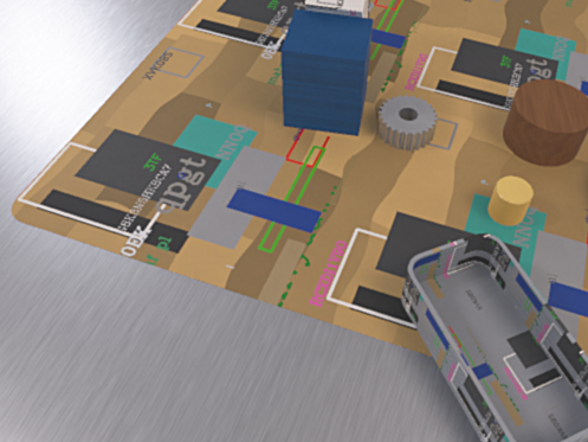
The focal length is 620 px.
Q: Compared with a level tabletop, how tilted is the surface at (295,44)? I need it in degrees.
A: roughly 0°
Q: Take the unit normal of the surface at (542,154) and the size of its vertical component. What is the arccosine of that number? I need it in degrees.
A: roughly 90°
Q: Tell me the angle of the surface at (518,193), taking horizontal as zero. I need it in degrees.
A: roughly 0°
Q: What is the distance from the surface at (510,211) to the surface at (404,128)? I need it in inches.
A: roughly 3.8 inches
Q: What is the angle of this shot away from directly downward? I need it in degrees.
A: roughly 39°
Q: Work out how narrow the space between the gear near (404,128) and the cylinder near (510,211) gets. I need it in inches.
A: roughly 2.6 inches
